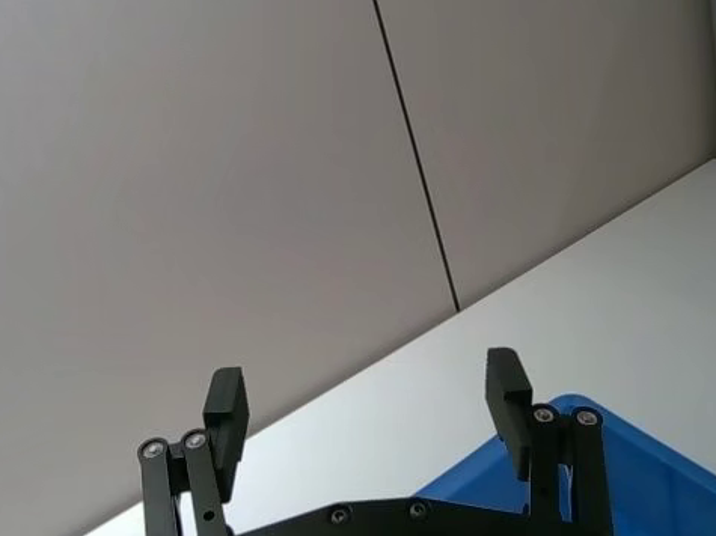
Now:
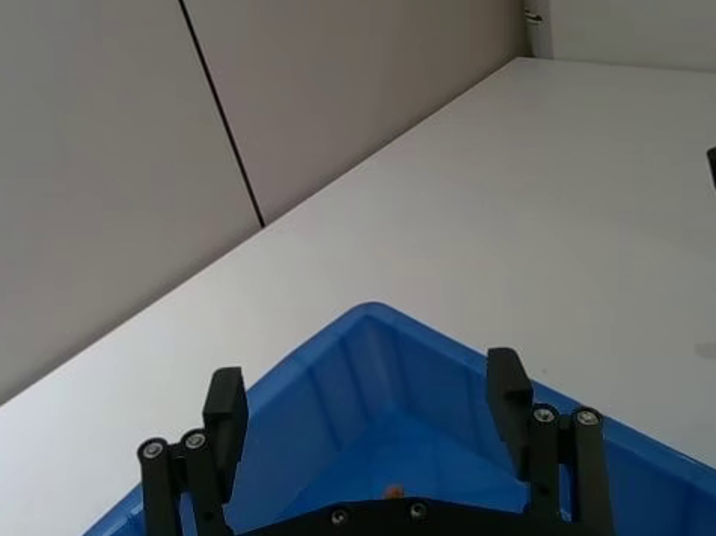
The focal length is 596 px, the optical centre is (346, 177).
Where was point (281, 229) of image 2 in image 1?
[473, 315]
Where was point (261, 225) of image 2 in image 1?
[456, 309]
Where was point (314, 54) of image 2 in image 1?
[512, 158]
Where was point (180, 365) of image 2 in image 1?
[390, 425]
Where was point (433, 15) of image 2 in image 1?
[626, 120]
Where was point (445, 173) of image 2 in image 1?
[636, 275]
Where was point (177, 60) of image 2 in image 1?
[399, 163]
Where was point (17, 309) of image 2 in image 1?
[262, 359]
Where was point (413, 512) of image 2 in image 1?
on the gripper
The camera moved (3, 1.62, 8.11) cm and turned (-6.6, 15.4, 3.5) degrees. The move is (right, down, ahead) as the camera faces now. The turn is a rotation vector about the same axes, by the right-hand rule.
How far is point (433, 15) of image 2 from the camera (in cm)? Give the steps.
In image 1: (626, 120)
Lens distortion: small
Corrected for the turn = (626, 120) rotated by (6.6, -15.4, -3.5) degrees = (446, 46)
Parallax in y = 46 - 15 = 31 px
Pixels from centre = 46 - 177 = -131 px
Depth = (focal length * move down - pixels from centre * move ahead) / parallax = (596 * 1.62 - (-131) * 8.11) / 31 = (965.52 - (-1062.41)) / 31 = 2027.93 / 31 = 65.4 cm
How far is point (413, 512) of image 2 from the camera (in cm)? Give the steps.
In image 1: it moves with the camera, so can't triangulate
Estimated depth ~ 13.4 cm
